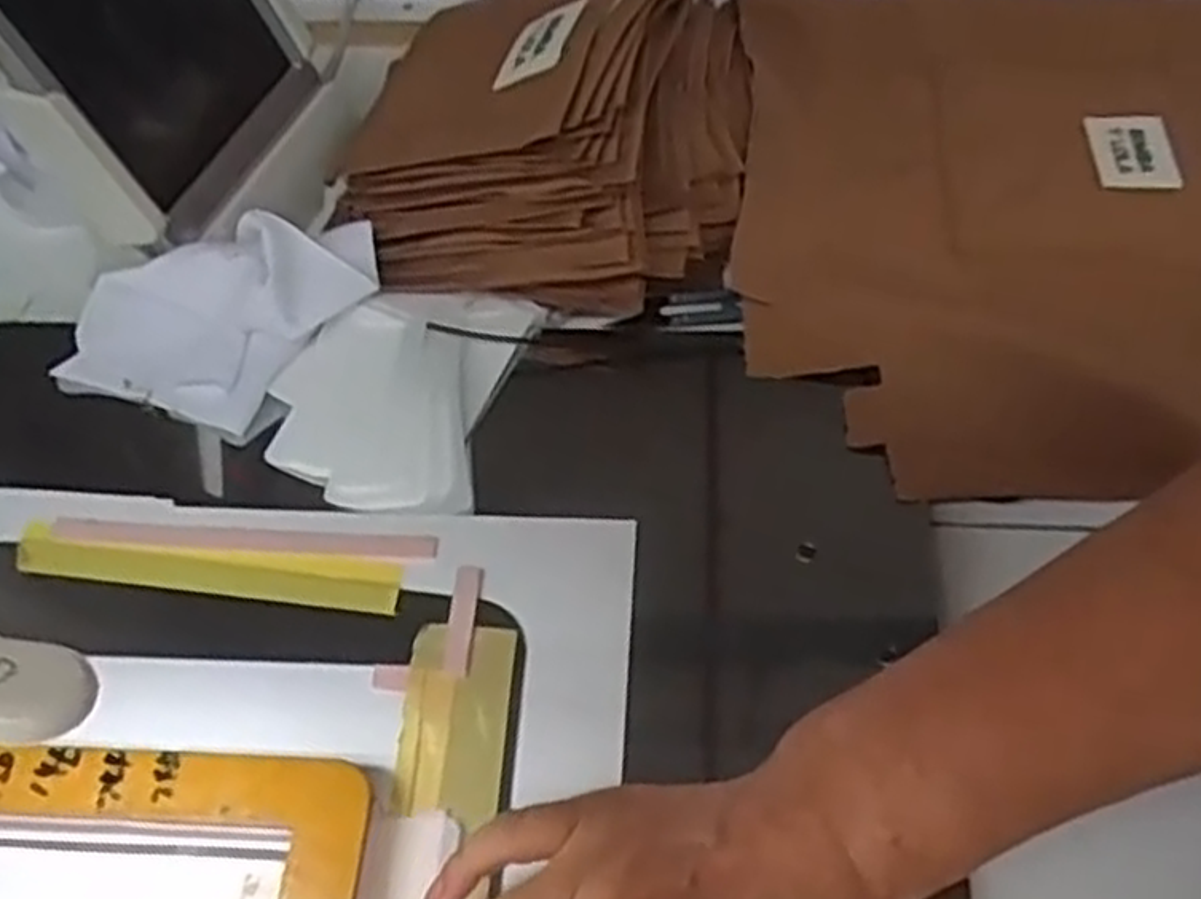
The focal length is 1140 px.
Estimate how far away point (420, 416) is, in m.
0.512
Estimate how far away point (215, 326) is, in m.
0.499
